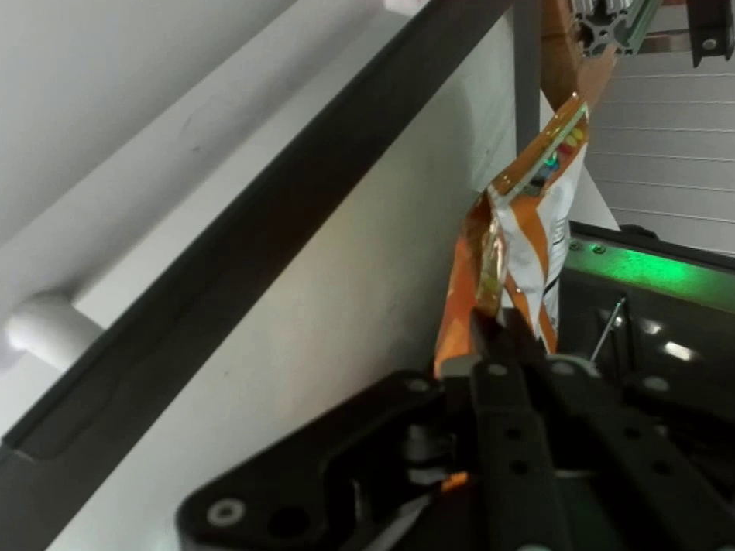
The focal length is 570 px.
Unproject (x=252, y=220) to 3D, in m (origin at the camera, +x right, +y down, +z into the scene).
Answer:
(-0.028, -0.013, 0.140)

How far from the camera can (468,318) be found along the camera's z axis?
0.539ft

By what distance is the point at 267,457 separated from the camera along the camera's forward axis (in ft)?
0.322

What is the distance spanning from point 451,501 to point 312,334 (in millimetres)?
93

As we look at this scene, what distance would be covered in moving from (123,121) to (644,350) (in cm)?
30.2

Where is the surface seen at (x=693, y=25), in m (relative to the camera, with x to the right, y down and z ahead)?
(0.249, -0.192, 0.424)

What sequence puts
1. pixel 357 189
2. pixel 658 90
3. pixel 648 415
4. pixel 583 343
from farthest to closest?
pixel 658 90 → pixel 583 343 → pixel 357 189 → pixel 648 415

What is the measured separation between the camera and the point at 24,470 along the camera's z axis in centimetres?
11.0

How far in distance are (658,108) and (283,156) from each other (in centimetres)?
175.4

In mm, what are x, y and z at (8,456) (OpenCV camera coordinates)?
(-65, 33, 106)

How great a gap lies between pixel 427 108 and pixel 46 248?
0.121 m

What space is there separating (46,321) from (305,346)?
2.74 inches

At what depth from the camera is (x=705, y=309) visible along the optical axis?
28.3 cm

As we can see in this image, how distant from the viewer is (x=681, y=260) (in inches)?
11.68

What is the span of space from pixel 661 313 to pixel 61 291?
28.6 centimetres

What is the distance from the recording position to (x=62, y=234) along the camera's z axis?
138mm

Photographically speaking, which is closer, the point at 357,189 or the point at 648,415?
the point at 648,415

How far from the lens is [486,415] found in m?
0.102

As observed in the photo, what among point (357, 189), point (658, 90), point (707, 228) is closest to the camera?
point (357, 189)

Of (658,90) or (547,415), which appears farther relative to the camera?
(658,90)

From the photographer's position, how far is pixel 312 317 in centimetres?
17.3

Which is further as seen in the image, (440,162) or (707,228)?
(707,228)

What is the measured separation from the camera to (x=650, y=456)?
89 mm
